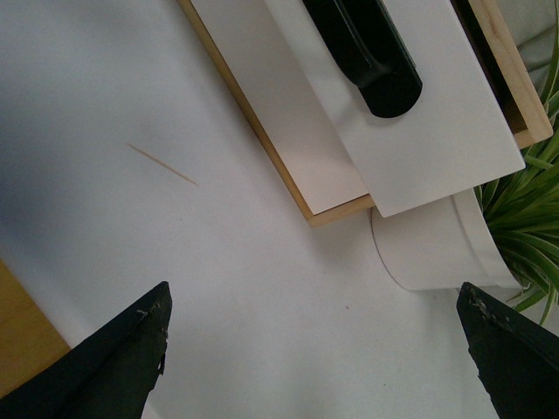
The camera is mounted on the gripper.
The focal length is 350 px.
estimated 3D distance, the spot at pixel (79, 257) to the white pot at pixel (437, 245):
34.7 cm
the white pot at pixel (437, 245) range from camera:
38.7 cm
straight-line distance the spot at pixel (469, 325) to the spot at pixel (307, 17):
17.0 cm
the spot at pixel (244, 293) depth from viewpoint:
26.9 cm
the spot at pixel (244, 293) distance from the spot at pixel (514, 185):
31.6 cm
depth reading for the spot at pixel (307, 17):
18.7 cm
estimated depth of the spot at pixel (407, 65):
17.0 cm
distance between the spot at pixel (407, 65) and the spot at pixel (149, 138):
18.2 cm
